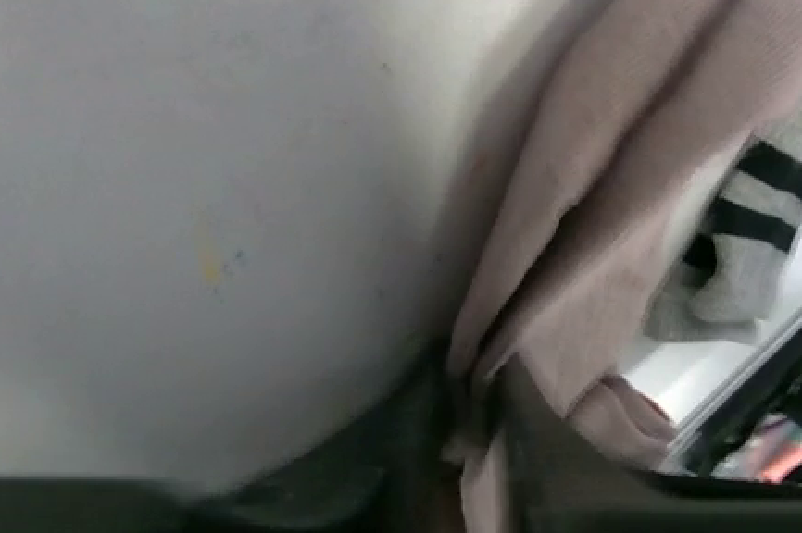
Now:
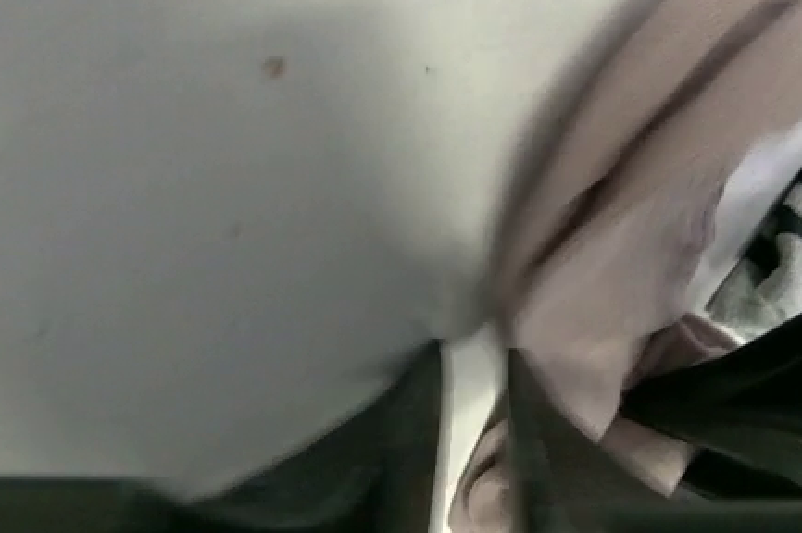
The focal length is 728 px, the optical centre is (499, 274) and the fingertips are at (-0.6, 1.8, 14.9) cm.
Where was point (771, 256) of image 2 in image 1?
[710, 258]
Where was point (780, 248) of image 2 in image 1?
[717, 253]
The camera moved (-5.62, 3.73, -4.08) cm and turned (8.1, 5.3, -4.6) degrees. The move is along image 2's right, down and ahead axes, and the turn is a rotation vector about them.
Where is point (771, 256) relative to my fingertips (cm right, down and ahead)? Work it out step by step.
In image 1: (710, 258)
Lens distortion: small
With the camera's turn undone = (710, 258) rotated by (-8.1, -5.3, 4.6) degrees = (637, 375)
Parallax in x = 637 - 771 = -134 px
Pixels from centre = 637 - 499 = 138 px
Depth = (focal length × move right - pixels from centre × move ahead) / parallax = (728 × (-5.62) - 138 × (-4.08)) / (-134) = (-4091.36 - (-563.04)) / (-134) = -3528.32 / (-134) = 26.3 cm
Right of the camera = (x - centre x) × depth / focal length = (771 - 499) × 26.3 / 728 = 9.8 cm
Down from the camera = (y - centre y) × depth / focal length = (256 - 274) × 26.3 / 728 = -0.7 cm
Offset = (right, down, depth) - fingertips = (9.8, -0.7, 26.3) - (-0.6, 1.8, 14.9) = (10.4, -2.5, 11.4) cm
Would the fingertips close on that exact spot? no
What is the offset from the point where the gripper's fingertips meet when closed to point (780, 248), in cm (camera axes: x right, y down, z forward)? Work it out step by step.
In image 1: (717, 253)
Lens distortion: small
With the camera's turn undone = (717, 253) rotated by (-8.1, -5.3, 4.6) degrees = (644, 370)
Parallax in x = 644 - 780 = -136 px
Pixels from centre = 644 - 499 = 145 px
Depth = (focal length × move right - pixels from centre × move ahead) / parallax = (728 × (-5.62) - 145 × (-4.08)) / (-136) = (-4091.36 - (-591.6)) / (-136) = -3499.76 / (-136) = 25.7 cm
Right of the camera = (x - centre x) × depth / focal length = (780 - 499) × 25.7 / 728 = 9.9 cm
Down from the camera = (y - centre y) × depth / focal length = (248 - 274) × 25.7 / 728 = -0.9 cm
Offset = (right, down, depth) - fingertips = (9.9, -0.9, 25.7) - (-0.6, 1.8, 14.9) = (10.5, -2.7, 10.8) cm
Would the fingertips close on that exact spot? no
